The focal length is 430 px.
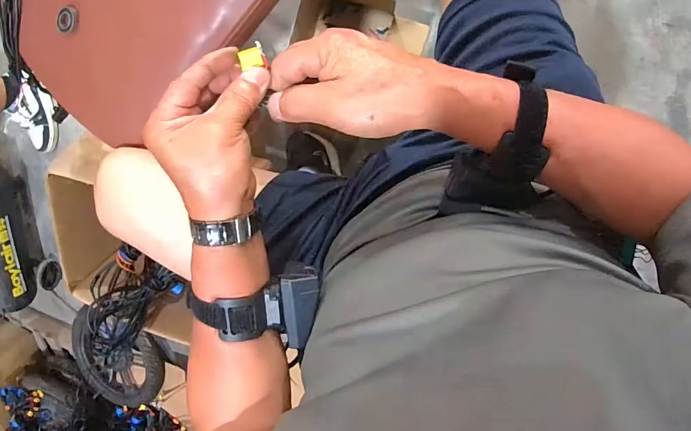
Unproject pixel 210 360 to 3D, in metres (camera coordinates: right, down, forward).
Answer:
(-0.108, 0.120, 0.323)

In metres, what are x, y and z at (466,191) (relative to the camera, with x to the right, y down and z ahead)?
(0.095, -0.018, 0.326)

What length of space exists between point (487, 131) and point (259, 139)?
0.74 metres

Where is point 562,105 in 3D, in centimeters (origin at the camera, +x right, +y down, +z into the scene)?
(14.3, -6.8, 24.8)

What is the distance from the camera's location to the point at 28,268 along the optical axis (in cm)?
114.8

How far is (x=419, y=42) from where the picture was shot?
25.76 inches

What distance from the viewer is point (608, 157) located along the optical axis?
0.24 meters

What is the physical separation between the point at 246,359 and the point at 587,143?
29.2 cm

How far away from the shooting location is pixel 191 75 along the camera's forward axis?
277mm

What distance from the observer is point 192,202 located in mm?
290

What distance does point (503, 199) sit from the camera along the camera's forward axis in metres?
0.33

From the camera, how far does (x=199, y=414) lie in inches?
13.10

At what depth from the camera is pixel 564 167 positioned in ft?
0.84

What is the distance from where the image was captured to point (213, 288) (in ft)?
1.01
